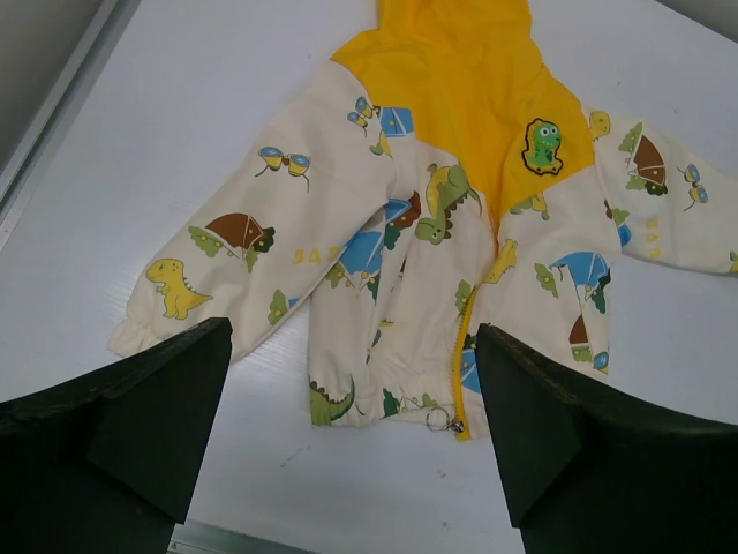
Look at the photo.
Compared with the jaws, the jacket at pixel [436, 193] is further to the right in the image.
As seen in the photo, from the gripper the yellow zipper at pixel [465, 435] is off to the right.
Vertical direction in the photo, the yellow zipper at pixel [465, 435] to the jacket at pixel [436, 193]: up.
